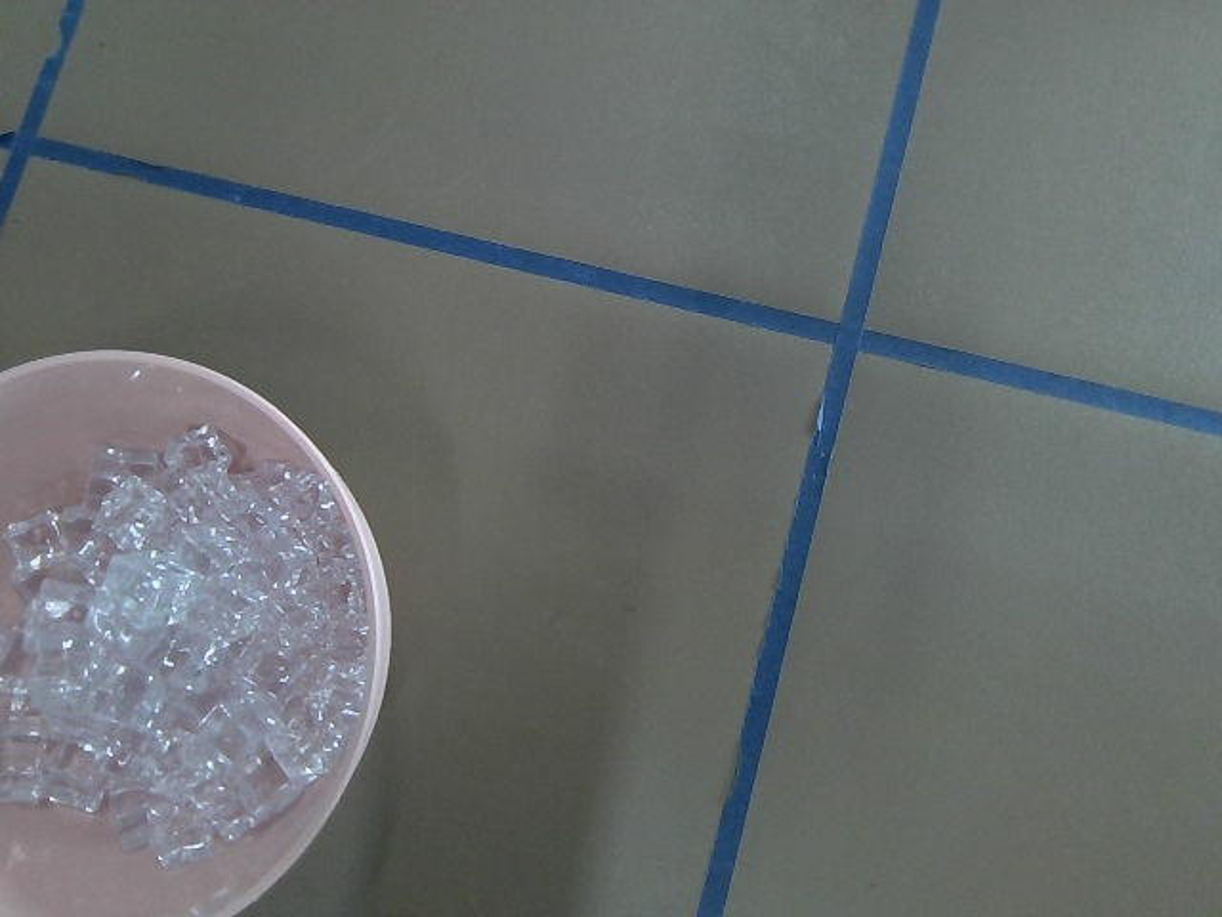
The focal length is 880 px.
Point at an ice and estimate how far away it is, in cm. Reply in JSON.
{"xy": [184, 660], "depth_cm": 34.0}
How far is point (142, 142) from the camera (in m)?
0.42
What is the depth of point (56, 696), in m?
0.34
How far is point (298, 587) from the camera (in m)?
0.35
